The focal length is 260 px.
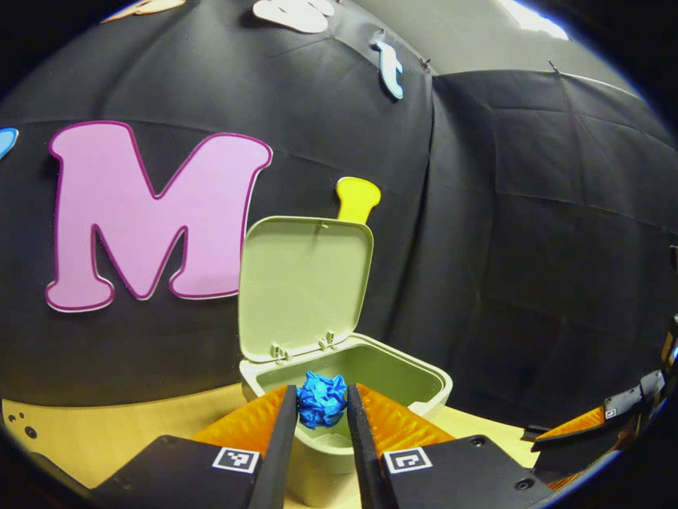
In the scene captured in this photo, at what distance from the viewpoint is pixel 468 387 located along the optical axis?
704 mm

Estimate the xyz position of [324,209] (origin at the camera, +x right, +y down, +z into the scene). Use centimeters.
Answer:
(-3.1, -11.2, 54.6)

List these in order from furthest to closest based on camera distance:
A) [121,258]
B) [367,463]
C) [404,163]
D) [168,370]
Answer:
[404,163] → [168,370] → [121,258] → [367,463]

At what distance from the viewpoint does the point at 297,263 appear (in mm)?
296

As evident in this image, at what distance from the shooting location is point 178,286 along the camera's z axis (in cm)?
35.5

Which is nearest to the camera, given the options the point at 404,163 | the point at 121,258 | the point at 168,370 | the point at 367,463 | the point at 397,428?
the point at 367,463

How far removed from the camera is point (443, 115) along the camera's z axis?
2.733 ft

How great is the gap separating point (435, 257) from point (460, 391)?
22.15 inches

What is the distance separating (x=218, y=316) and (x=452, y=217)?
795mm

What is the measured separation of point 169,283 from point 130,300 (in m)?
0.076

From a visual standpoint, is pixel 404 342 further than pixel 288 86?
Yes

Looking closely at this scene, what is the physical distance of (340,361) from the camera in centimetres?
35.4

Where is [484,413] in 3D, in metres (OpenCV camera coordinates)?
(0.547, 0.623, 0.636)

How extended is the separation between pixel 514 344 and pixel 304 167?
2.777ft

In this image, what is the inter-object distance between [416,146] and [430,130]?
17.6cm

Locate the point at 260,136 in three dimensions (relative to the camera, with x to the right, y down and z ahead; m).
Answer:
(-0.135, -0.244, 0.401)

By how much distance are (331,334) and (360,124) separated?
56.4 centimetres

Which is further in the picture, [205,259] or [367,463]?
[205,259]

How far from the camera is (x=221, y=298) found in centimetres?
41.4

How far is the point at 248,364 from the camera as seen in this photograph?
0.259 meters

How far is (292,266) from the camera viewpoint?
0.292 m

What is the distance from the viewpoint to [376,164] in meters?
0.649
